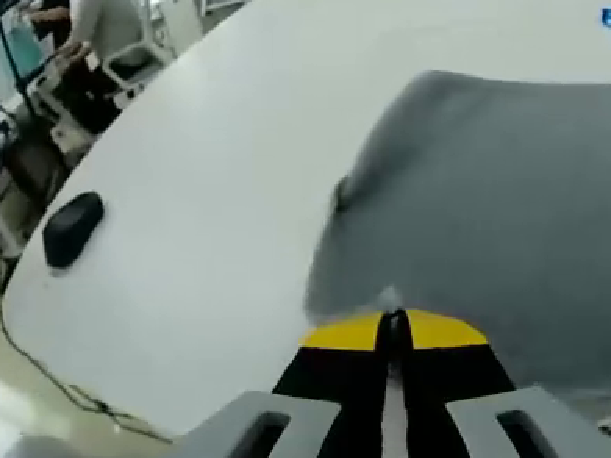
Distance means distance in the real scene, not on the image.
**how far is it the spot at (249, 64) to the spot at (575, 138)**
about 490 mm

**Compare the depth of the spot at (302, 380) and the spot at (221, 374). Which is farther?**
the spot at (221, 374)

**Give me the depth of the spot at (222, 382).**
about 182 mm

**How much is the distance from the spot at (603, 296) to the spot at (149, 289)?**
about 316 mm

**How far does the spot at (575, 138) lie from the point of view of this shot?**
about 224 mm

